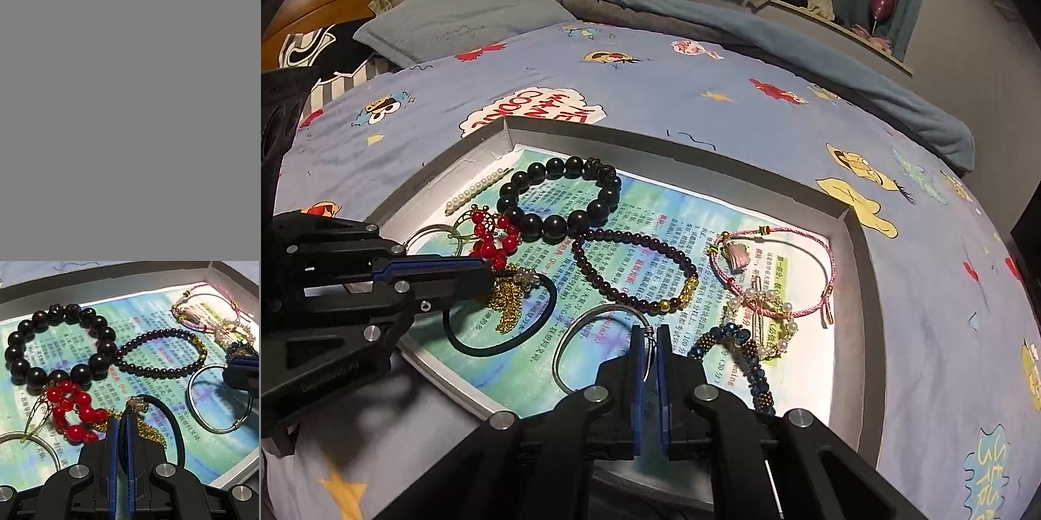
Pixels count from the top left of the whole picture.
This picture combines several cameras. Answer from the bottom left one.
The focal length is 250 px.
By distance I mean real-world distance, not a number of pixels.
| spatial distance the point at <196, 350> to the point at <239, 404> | 2.2 in |
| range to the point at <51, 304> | 7.6 in |
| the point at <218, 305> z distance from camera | 9.4 in |
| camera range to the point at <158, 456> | 3.7 in |
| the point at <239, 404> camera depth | 6.4 in |
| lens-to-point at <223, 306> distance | 9.4 in |
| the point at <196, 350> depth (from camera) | 7.6 in |
